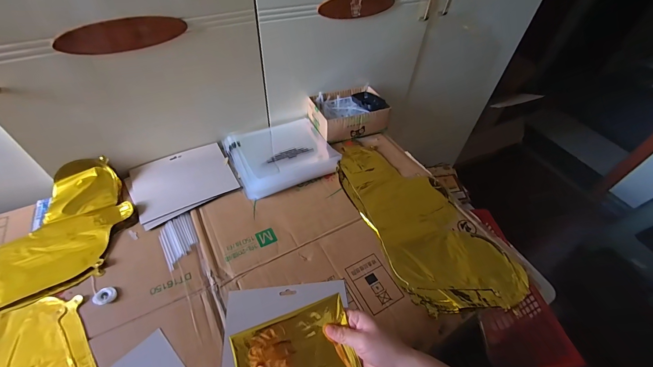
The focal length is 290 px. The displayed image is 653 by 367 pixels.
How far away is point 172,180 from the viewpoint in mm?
634

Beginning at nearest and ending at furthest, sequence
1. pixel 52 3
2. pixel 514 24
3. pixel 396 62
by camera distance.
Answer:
pixel 52 3
pixel 396 62
pixel 514 24

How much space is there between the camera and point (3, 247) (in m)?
0.509

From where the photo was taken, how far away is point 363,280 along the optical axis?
1.692ft

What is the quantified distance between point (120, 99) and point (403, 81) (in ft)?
2.395

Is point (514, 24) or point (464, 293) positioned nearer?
point (464, 293)

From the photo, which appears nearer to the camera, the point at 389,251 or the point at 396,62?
the point at 389,251

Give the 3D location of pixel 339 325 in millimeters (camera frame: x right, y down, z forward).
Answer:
(18, 194, 397)

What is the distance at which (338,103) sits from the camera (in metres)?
0.801

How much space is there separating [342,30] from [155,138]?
0.532 meters

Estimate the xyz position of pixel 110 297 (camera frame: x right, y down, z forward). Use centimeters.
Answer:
(-34.6, 18.3, 46.5)

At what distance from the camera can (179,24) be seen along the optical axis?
1.691ft

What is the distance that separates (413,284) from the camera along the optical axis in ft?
1.686

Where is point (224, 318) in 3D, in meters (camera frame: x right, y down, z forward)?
(-0.161, 0.213, 0.458)

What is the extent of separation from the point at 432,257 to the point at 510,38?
989mm

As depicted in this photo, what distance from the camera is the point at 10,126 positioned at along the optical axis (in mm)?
488

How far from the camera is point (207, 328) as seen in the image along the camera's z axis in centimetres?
44.7

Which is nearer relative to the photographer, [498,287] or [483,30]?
[498,287]

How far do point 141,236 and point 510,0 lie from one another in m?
1.283

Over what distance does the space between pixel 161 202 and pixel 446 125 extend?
1177 mm

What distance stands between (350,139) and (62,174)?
0.625 m

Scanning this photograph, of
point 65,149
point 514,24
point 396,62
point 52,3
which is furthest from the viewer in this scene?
point 514,24

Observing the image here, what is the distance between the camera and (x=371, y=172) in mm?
688
